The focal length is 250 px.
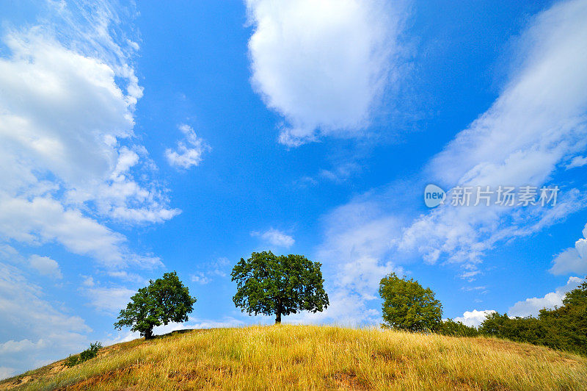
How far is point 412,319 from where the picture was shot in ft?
107

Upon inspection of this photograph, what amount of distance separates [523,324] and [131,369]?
118 feet

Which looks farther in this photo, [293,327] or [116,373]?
[293,327]

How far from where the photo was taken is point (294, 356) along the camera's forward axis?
8.02 m

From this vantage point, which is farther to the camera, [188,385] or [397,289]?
[397,289]

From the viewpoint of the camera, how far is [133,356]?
8844 mm

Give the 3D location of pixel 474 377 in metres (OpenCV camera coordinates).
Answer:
(4.65, 4.67, 6.45)

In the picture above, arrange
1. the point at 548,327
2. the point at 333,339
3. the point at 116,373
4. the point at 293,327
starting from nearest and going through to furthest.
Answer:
the point at 116,373, the point at 333,339, the point at 293,327, the point at 548,327

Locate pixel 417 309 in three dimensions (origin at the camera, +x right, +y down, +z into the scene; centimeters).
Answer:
(1625, 1490, 3300)

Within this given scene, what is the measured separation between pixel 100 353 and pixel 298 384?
3364cm

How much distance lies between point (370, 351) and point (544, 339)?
28.2 meters

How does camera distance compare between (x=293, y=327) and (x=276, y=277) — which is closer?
(x=293, y=327)

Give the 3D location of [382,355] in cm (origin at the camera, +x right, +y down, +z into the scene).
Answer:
(295, 527, 830)

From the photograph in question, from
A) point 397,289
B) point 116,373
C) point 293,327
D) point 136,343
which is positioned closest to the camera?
point 116,373

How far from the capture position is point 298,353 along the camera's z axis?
26.8 feet

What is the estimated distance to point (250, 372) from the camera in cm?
679

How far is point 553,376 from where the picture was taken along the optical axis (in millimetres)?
6672

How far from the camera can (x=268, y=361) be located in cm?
771

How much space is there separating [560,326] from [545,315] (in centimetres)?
1033

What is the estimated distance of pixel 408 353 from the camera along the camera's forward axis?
8.29 metres

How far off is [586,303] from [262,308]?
38354 mm

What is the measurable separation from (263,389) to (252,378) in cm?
65

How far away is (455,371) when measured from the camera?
6777mm
